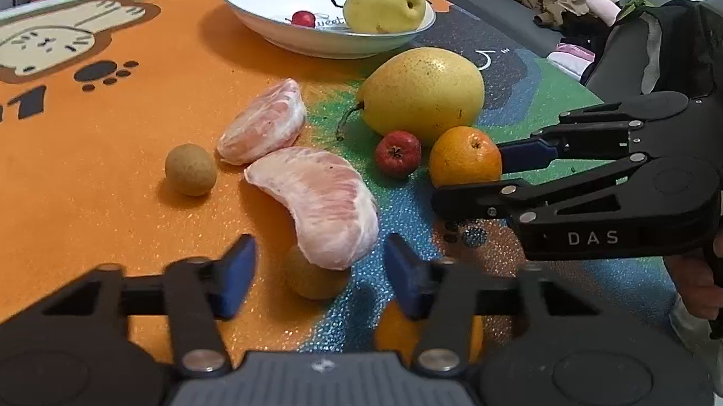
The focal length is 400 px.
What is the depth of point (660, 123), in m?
0.15
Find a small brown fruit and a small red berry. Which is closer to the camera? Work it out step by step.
Small brown fruit: pixel (189, 168), depth ≈ 18.5 cm
Small red berry: pixel (399, 151), depth ≈ 21.6 cm
Comparison: 18.5 < 21.6
Answer: small brown fruit
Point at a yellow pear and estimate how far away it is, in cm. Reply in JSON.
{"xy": [384, 5], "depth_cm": 30.9}
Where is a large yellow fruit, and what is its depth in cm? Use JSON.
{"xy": [423, 93], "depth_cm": 21.7}
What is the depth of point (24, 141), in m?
0.20
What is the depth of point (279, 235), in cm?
18.6
